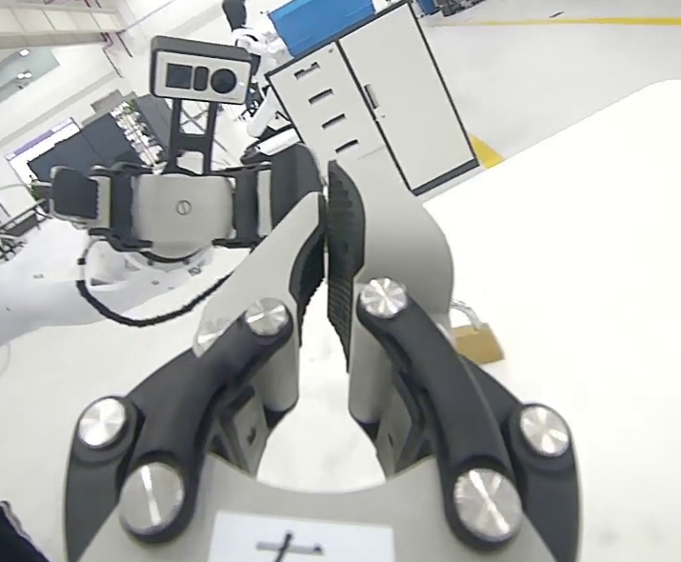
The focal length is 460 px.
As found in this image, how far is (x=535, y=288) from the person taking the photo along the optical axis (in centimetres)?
40.2

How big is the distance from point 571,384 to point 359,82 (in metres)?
1.888

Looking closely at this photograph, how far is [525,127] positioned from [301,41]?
3.885ft

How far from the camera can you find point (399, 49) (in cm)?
186.7

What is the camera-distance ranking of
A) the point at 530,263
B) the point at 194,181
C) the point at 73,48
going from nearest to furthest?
1. the point at 194,181
2. the point at 530,263
3. the point at 73,48

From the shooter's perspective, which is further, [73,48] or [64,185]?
[73,48]

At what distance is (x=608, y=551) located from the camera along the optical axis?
245 mm

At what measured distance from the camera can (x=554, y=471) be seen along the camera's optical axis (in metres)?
0.071

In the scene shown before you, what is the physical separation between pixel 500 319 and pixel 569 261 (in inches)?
3.12

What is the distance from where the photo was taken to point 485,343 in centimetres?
36.4

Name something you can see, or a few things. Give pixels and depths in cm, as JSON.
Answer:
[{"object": "lock", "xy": [477, 340], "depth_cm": 36.5}]

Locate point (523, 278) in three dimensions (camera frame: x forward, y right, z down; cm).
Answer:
(41.9, 16.1, -0.4)

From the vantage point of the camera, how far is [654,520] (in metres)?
0.243

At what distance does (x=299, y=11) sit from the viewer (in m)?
1.945

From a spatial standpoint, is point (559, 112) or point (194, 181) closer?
point (194, 181)

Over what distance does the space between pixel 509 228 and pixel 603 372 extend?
8.06 inches

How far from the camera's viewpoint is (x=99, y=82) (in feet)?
16.795

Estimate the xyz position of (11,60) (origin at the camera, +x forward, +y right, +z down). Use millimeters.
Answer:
(4862, -4096, -2688)
